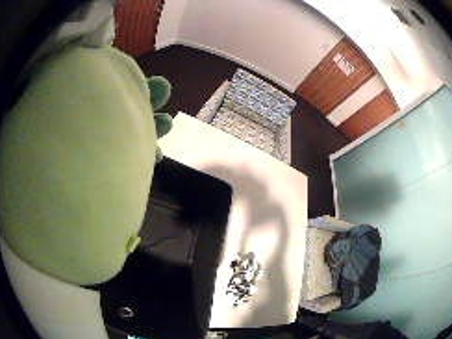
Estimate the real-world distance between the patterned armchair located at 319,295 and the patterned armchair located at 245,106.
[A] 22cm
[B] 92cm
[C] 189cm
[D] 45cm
[C]
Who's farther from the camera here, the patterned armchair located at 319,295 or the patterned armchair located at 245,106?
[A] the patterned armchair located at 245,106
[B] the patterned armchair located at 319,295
[A]
